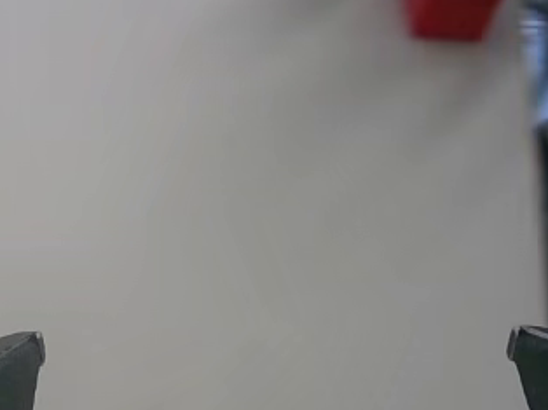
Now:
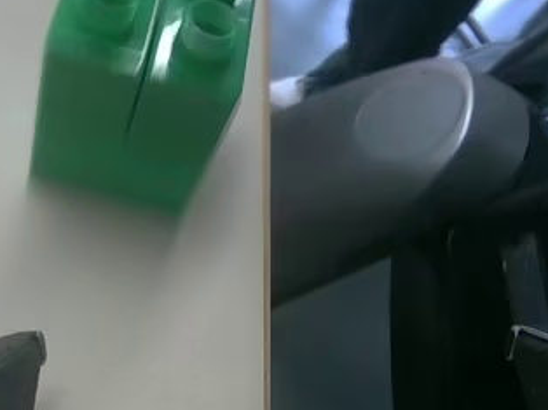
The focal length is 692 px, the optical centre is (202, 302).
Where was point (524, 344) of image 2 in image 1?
on the gripper
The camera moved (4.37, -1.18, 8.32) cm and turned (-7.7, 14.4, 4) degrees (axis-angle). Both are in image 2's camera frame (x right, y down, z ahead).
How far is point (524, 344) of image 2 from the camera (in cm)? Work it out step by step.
Same point in image 1: it moves with the camera, so can't triangulate
Depth ≈ 9.6 cm
